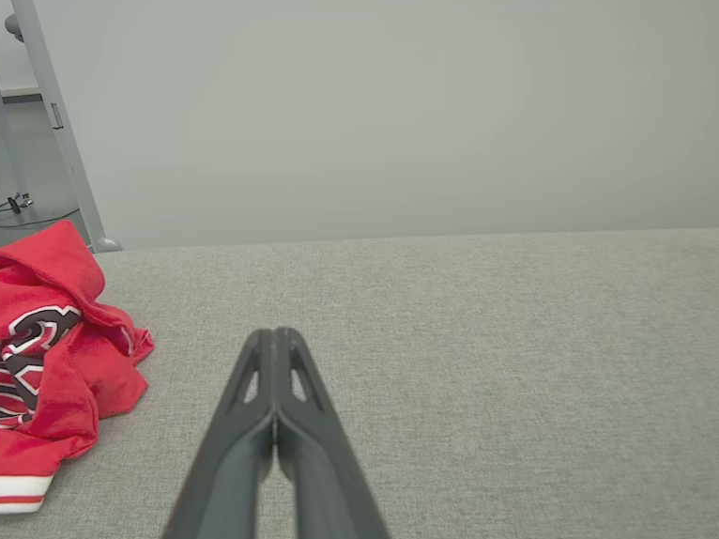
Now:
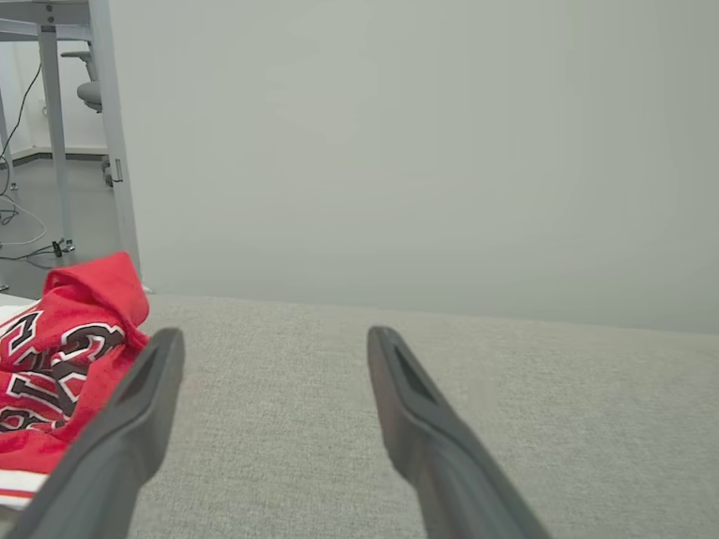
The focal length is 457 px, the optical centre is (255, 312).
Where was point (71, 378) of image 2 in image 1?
[28, 371]
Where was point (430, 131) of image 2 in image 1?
[393, 34]
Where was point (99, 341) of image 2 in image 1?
[51, 327]
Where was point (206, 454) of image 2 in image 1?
[187, 428]
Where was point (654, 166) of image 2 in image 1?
[633, 51]
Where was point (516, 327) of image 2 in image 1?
[496, 244]
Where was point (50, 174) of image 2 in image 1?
out of view
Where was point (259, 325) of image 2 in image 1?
[229, 275]
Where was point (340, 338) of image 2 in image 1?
[315, 280]
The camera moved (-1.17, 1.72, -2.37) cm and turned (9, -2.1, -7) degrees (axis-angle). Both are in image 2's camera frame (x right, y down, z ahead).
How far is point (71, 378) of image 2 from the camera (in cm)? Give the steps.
Same point in image 1: (28, 371)
Lens distortion: small
Corrected for the turn = (28, 371) rotated by (-9, 2.1, 7) degrees = (33, 416)
Disparity in x = 33 - 71 = -38 px
Pixels from centre = 33 - 255 = -222 px
Depth = (focal length * move right - pixels from centre * move ahead) / disparity = (457 * (-1.17) - (-222) * (-2.37)) / (-38) = (-534.69 - 526.14) / (-38) = -1060.83 / (-38) = 27.9 cm
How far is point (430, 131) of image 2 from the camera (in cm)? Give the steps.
Same point in image 1: (393, 34)
Lens distortion: small
Corrected for the turn = (393, 34) rotated by (-9, 2.1, 7) degrees = (427, 140)
Disparity in y = 140 - 131 = 9 px, too small to triangulate
Estimated depth ~ 59.1 cm
